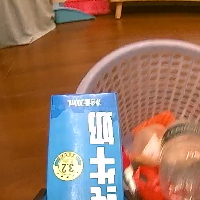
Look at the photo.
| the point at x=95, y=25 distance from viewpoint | 125.4cm |
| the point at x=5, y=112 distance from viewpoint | 67.5cm |
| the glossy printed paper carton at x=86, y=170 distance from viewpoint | 13.0cm |
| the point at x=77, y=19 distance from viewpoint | 135.1cm |
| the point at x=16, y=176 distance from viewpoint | 47.3cm |
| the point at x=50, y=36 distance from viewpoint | 118.3cm |
